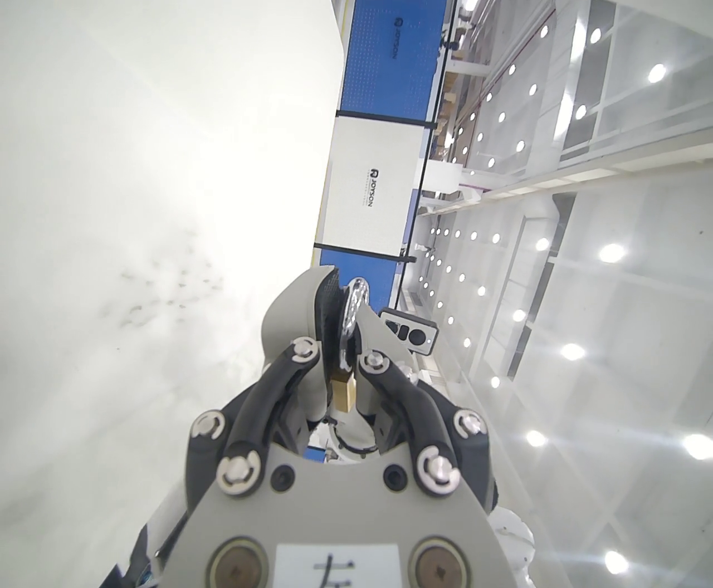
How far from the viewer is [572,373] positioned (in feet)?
13.828

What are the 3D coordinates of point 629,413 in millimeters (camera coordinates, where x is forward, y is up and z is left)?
(3409, -1681, -3960)

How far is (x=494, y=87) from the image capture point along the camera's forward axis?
5.719m

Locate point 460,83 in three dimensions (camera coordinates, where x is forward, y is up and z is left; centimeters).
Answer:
(614.9, 507.7, -273.4)

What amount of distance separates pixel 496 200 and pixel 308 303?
7201 mm

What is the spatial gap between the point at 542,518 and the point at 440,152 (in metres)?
7.758

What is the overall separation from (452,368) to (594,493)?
345.9cm

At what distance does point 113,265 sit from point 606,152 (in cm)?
559.9

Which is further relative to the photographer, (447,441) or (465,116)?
(465,116)

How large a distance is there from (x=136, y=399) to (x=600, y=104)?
601.3 centimetres

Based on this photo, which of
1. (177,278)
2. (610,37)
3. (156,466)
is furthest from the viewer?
(610,37)

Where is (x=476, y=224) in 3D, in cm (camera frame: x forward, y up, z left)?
(662.5, 175.9, -325.9)

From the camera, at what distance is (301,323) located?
0.351 feet

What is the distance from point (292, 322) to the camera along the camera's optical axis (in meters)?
0.108

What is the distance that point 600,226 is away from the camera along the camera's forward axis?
404.1 cm

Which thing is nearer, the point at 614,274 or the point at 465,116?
the point at 614,274

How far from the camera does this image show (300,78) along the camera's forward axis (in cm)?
32.6

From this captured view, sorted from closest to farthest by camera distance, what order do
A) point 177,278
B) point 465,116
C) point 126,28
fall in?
point 126,28
point 177,278
point 465,116

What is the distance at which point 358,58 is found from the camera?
244.5 centimetres

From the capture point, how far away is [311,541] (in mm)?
50

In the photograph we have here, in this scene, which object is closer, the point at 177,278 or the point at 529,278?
the point at 177,278

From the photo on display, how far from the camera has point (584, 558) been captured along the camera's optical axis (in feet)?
10.837

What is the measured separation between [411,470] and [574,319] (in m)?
5.740
